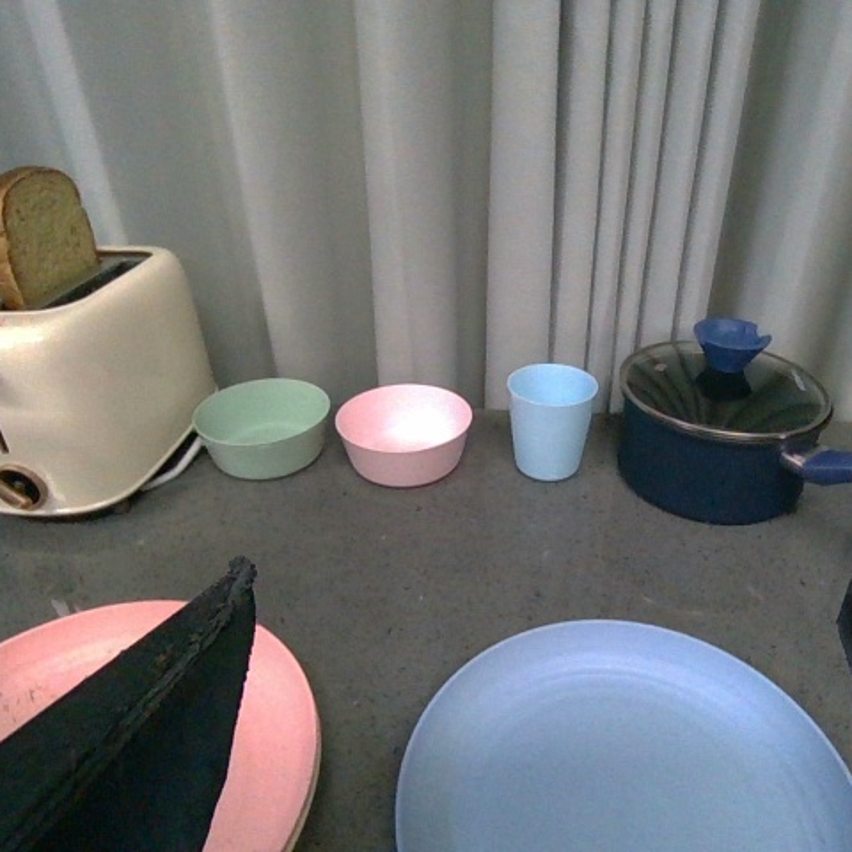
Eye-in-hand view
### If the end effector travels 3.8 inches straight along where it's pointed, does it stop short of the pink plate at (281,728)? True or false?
True

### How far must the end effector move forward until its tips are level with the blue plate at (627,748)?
Approx. 6.6 inches

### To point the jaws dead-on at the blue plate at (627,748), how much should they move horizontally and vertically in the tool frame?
Right 2.7 inches; down 10.5 inches

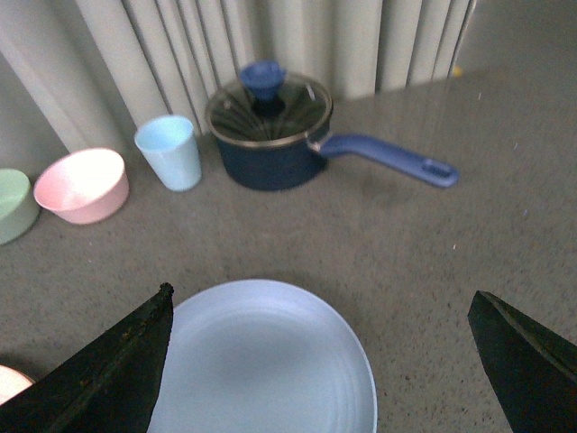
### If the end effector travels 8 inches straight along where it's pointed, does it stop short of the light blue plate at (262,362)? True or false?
False

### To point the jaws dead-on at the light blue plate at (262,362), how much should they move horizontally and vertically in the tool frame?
Left 1.3 inches; down 8.4 inches

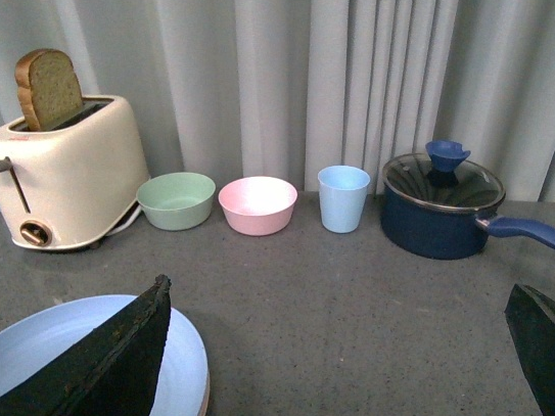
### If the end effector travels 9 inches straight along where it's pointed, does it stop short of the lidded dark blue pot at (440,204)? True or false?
True

